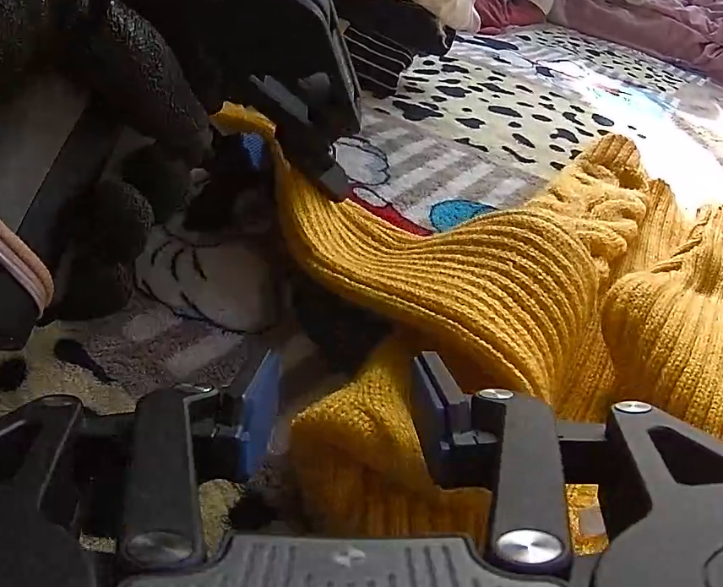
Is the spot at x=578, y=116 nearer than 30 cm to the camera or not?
no
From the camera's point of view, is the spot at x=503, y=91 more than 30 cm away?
yes
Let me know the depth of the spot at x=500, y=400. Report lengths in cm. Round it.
10 cm
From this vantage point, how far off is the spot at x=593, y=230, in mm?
299 mm
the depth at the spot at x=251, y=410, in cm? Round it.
10 cm
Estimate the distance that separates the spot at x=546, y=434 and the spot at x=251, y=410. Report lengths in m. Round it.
0.05 m
